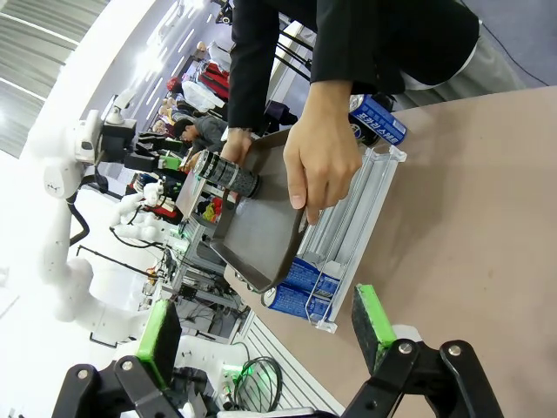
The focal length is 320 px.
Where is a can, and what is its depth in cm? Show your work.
Location: (225, 173)
Opposite edges: (221, 186), (232, 162)
Size in pixels = sqrt((232 - 221)^2 + (186 - 162)^2) = 26 px
Actual size ≈ 5.5 cm
Distance from the camera = focal length * actual size / size in pixels = 320 * 5.5 / 26 = 67.7 cm
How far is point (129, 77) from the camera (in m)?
3.61
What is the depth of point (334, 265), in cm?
59.5
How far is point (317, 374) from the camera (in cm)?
55.2
